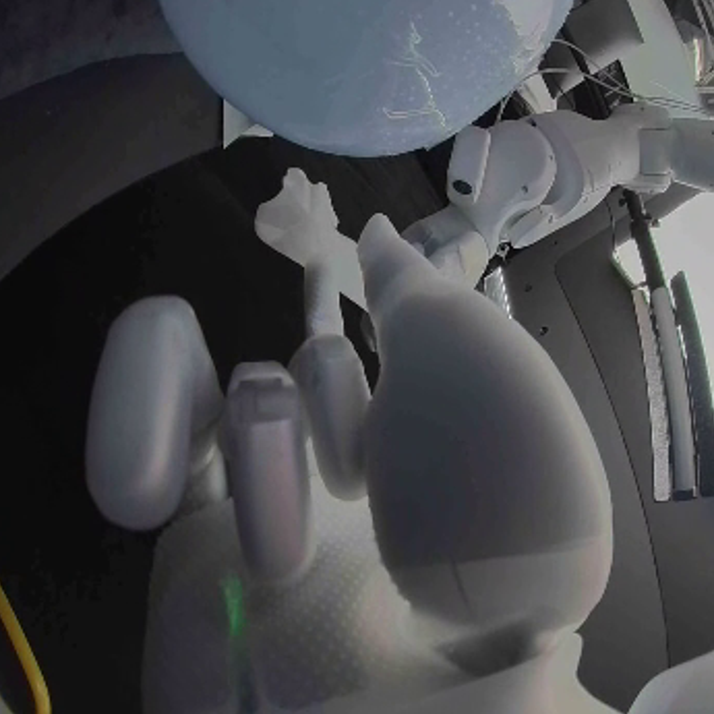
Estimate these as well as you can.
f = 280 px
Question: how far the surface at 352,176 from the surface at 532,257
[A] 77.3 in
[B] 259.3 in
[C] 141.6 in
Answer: A

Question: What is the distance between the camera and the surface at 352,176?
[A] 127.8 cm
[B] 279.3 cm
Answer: A

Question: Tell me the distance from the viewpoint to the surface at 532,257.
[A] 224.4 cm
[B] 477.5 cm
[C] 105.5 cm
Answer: A

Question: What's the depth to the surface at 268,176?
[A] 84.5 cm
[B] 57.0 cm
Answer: A

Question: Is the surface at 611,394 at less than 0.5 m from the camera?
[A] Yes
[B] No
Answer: B

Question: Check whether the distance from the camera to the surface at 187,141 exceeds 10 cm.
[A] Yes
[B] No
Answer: A

